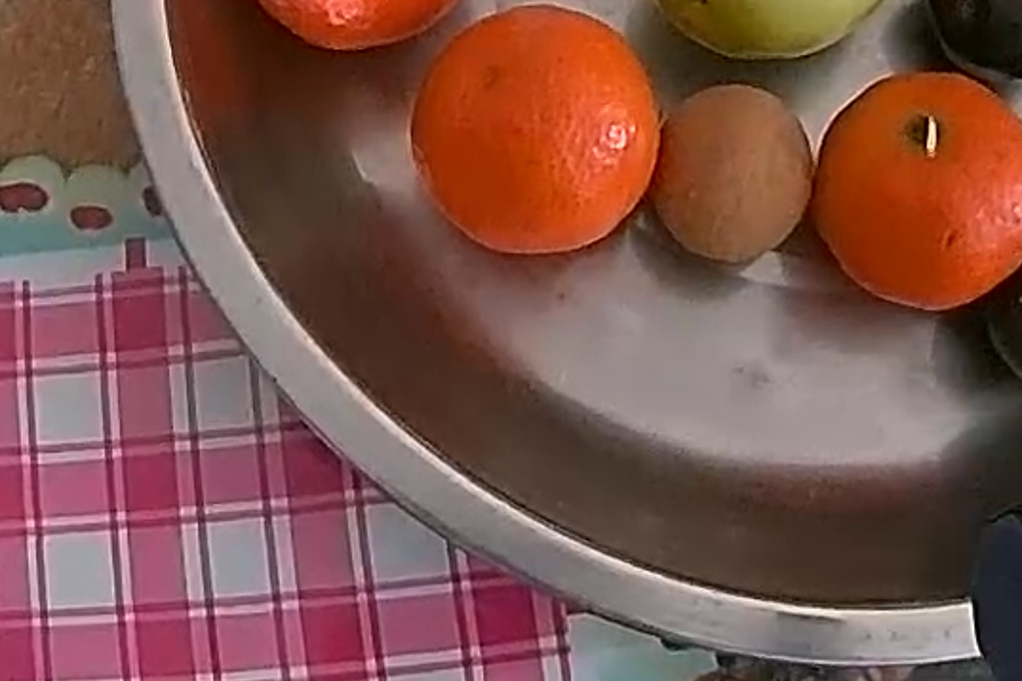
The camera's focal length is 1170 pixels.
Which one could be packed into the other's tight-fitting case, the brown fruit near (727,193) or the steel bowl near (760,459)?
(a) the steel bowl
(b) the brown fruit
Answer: (b) the brown fruit
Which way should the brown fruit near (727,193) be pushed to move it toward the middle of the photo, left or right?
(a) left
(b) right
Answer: (a) left
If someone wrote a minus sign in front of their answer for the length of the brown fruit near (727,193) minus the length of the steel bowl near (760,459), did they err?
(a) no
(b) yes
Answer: (a) no
